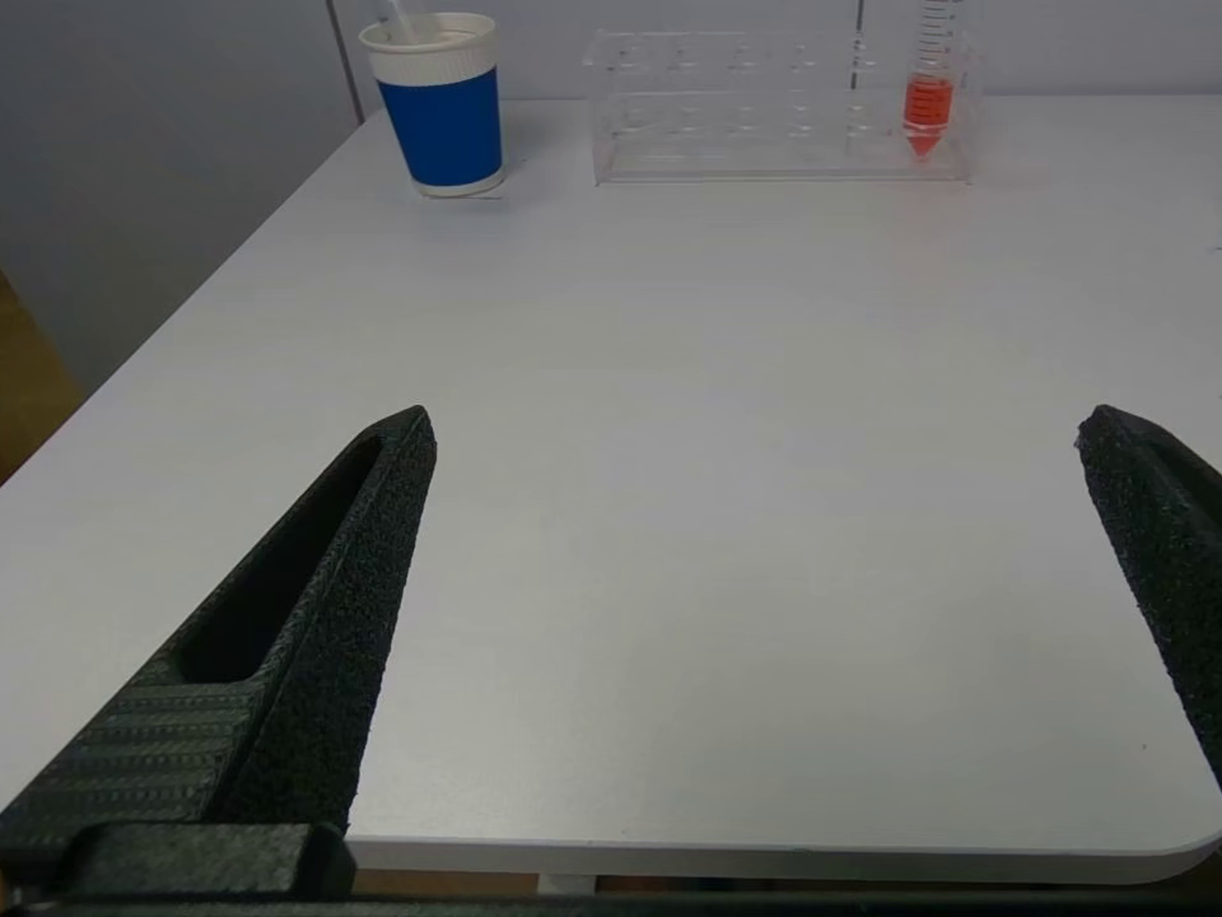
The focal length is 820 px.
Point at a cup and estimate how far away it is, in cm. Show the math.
Pixel: (433, 74)
Edges: (386, 107), (497, 101)
Apparent span = √((497 − 386)² + (107 − 101)²) = 111 px
Actual span ≈ 6.5 cm
Depth = focal length × actual span ÷ apparent span = 820 × 6.5 ÷ 111 = 48.0 cm
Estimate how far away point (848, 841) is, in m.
0.208
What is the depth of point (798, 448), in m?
0.324
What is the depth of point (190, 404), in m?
0.360
